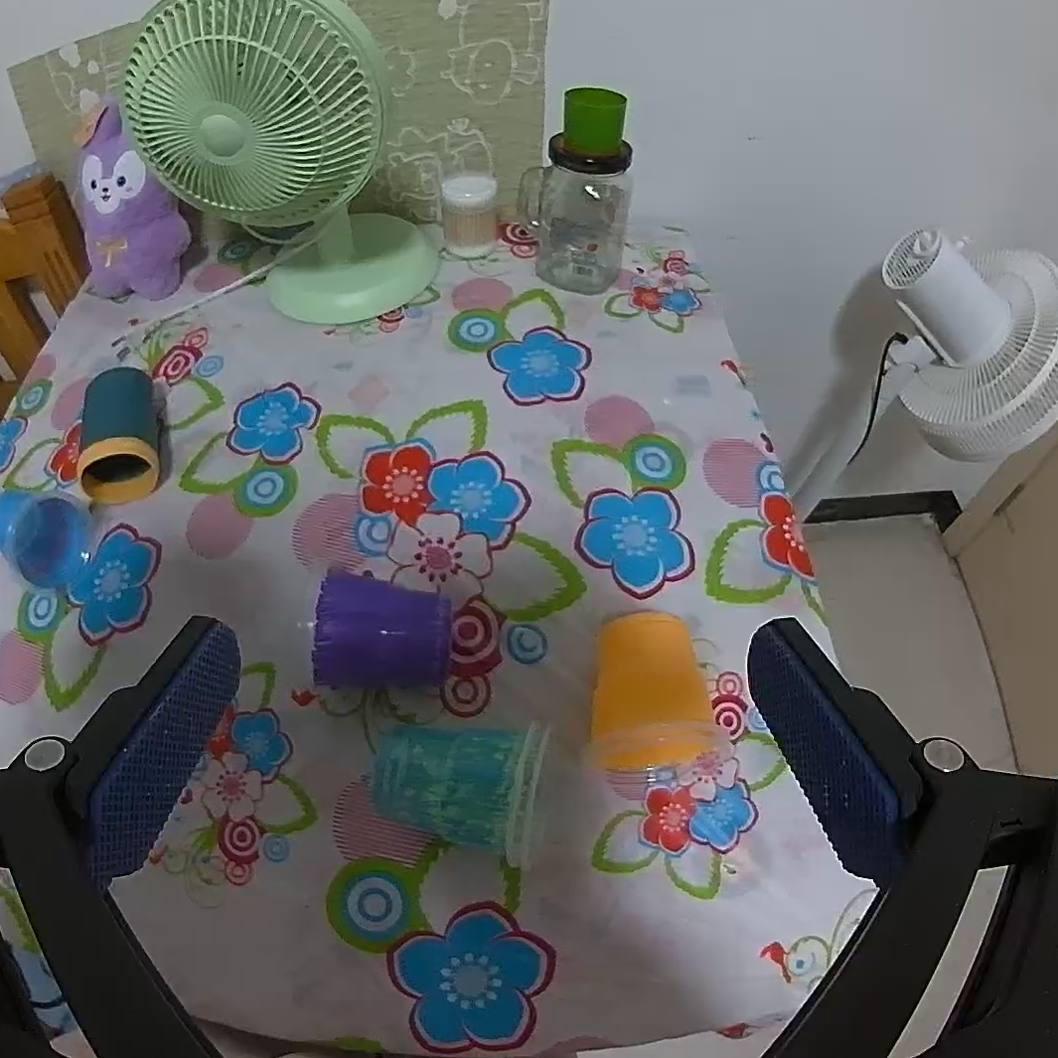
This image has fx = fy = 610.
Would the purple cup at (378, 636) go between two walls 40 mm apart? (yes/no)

No

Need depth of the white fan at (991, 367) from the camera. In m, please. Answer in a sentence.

The range from the camera to the white fan at (991, 367) is 0.524 m.

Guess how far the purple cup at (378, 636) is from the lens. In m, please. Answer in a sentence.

In this image, the depth of the purple cup at (378, 636) is roughly 0.300 m.

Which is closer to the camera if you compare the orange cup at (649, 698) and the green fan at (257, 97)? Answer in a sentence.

Of the orange cup at (649, 698) and the green fan at (257, 97), the lower depth value goes to the orange cup.

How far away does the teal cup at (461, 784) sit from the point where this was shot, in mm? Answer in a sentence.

The teal cup at (461, 784) appears at a camera distance of 249 mm.

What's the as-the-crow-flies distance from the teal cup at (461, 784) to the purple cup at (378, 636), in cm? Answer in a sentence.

The teal cup at (461, 784) and the purple cup at (378, 636) sit about 8.8 cm from each other.

